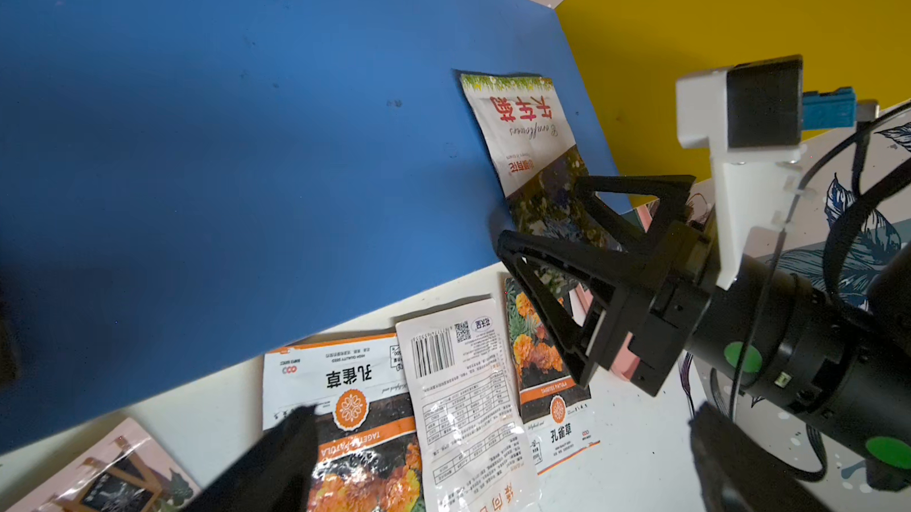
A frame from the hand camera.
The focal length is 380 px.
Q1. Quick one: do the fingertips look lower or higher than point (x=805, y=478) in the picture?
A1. higher

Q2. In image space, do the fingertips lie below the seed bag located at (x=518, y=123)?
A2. yes

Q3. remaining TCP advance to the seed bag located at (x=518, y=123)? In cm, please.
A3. 19.9 cm

